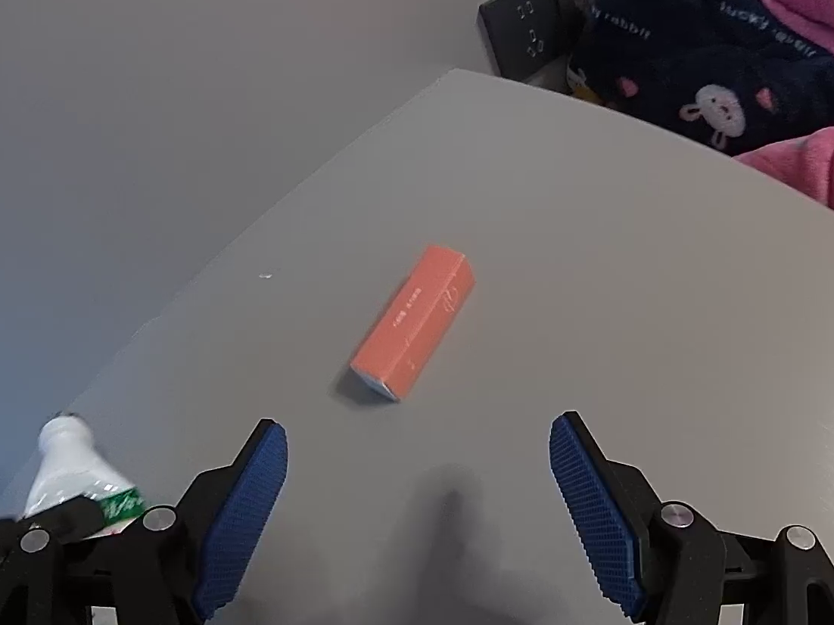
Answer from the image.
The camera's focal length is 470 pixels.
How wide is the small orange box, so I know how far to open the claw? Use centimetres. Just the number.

2.7

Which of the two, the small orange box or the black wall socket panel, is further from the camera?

black wall socket panel

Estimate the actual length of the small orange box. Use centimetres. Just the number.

6.8

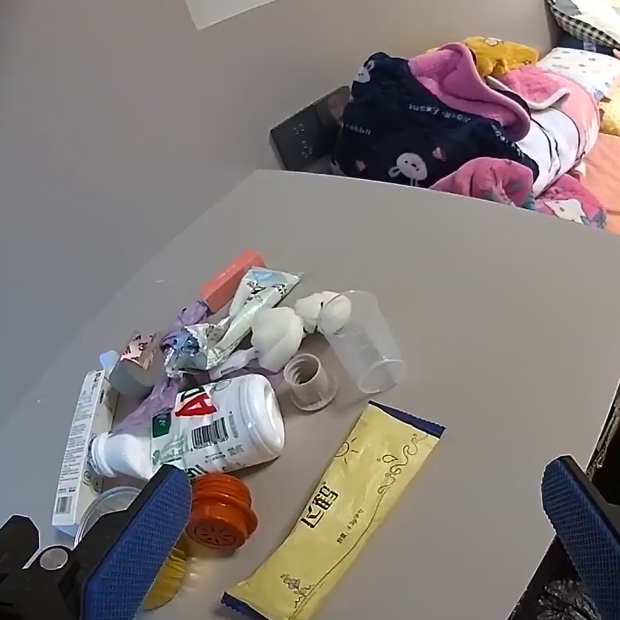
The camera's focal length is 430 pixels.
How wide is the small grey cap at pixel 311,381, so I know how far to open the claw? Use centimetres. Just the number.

3.7

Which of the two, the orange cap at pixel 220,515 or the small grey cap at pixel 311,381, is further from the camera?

small grey cap

